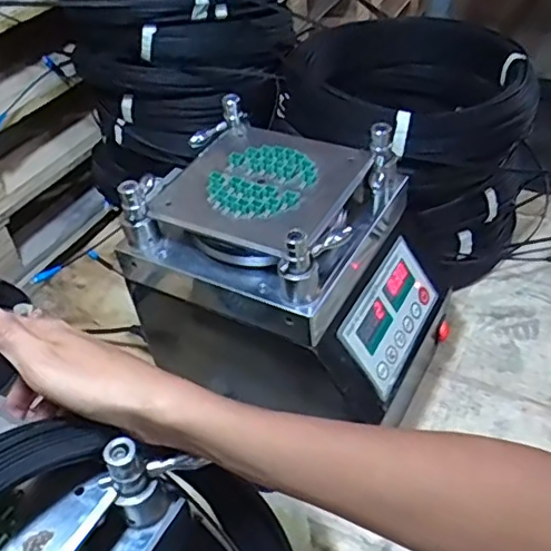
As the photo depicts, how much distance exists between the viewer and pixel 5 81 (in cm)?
95.8

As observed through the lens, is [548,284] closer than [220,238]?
No

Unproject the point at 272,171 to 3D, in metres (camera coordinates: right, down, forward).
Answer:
(-0.003, -0.101, 0.610)

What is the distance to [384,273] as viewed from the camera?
63.9 centimetres

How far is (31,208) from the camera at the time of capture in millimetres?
1070

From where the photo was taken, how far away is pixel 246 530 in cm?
43.8

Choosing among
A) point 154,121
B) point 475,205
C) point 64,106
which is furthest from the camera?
point 64,106

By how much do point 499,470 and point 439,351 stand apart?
432 mm

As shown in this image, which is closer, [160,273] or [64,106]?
[160,273]

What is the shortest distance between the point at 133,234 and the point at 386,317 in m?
0.263

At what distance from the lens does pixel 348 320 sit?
1.943ft

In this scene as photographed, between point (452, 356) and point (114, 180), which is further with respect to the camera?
point (114, 180)

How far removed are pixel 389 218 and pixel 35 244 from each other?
2.227 ft

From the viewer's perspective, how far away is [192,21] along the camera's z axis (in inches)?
31.16

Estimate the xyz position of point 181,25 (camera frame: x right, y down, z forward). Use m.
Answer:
(-0.119, -0.319, 0.795)

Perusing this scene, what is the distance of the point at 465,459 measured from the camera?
0.365 m

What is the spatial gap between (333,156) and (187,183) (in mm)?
148

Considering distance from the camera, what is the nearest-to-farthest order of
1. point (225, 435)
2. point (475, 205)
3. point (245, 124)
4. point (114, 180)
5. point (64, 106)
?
1. point (225, 435)
2. point (245, 124)
3. point (475, 205)
4. point (114, 180)
5. point (64, 106)

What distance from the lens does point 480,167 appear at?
73.8cm

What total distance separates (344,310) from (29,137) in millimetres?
750

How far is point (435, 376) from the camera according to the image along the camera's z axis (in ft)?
2.485

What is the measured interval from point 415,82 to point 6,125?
2.002ft

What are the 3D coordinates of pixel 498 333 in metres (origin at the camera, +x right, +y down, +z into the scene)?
(0.284, 0.074, 0.800)
